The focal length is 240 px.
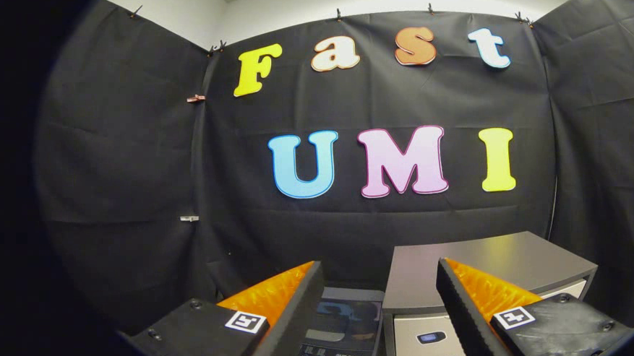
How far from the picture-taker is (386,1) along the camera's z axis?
1.390ft

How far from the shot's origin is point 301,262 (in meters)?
0.468

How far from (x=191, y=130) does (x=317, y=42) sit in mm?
404

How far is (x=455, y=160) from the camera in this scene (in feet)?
1.198

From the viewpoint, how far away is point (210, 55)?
1.953 feet

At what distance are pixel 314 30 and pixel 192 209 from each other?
581 millimetres

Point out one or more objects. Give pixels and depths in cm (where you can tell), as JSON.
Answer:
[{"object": "grey cabinet", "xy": [483, 262]}, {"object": "washing machine", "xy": [344, 338], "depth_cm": 22.7}]

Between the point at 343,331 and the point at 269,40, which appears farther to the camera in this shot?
the point at 269,40

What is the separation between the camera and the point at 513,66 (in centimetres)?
30.7

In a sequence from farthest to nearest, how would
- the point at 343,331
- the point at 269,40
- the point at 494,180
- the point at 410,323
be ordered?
the point at 269,40 → the point at 494,180 → the point at 343,331 → the point at 410,323

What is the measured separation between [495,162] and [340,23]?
1.666 ft

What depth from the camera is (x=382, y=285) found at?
16.20 inches

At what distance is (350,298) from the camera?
0.291 m

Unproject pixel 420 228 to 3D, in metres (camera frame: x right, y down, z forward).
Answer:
(0.180, 0.107, 0.387)

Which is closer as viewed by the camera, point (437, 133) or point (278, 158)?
point (437, 133)

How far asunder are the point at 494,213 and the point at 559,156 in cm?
19.7

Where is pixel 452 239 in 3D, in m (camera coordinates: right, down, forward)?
(0.238, 0.134, 0.366)

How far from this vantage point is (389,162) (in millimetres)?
408
